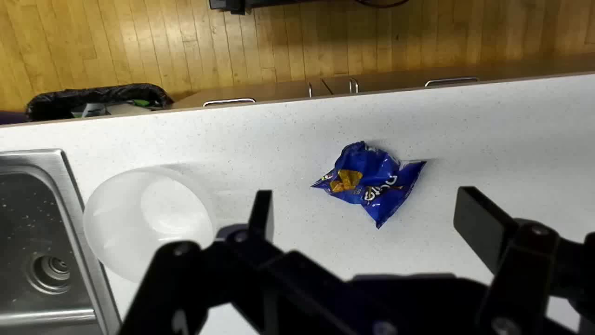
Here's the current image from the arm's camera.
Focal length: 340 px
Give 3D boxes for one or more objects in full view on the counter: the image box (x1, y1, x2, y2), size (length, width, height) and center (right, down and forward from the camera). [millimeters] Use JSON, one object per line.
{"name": "blue snack bag", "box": [312, 141, 426, 228], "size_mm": [131, 118, 57], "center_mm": [115, 11, 554]}

